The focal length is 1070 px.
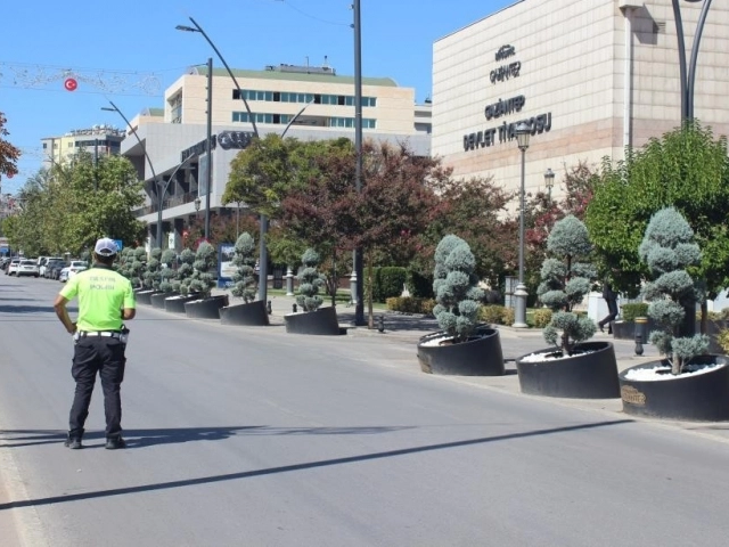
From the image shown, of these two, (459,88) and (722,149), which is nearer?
(722,149)

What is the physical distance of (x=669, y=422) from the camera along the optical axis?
1254 centimetres

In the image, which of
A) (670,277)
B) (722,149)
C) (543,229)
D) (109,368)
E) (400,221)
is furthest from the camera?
(543,229)

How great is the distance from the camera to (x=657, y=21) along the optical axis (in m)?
43.4

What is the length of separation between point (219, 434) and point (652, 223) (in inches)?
237

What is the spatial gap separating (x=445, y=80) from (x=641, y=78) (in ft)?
51.6

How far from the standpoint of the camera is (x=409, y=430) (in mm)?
11373

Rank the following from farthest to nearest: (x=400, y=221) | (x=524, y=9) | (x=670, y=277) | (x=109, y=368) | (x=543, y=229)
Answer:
(x=524, y=9) → (x=543, y=229) → (x=400, y=221) → (x=670, y=277) → (x=109, y=368)

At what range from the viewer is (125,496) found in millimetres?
7916

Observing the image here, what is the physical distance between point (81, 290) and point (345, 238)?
19331 mm

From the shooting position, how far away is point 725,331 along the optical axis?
22741mm

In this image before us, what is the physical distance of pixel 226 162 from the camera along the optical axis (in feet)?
236

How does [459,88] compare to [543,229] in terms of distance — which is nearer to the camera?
[543,229]

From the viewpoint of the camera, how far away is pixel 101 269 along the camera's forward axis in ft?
32.6

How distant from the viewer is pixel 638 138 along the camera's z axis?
4297cm

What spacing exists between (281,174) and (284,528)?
35484mm

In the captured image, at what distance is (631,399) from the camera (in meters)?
13.0

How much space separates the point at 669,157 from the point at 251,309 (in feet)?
57.3

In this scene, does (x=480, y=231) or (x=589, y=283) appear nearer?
(x=589, y=283)

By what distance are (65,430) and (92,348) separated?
1724mm

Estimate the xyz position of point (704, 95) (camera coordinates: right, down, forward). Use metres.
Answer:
(14.18, -7.43, 44.64)

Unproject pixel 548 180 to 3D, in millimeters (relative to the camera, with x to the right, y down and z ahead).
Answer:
(6309, -3184, 36748)

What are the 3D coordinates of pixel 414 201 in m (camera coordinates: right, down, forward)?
(1.36, -1.98, 29.42)
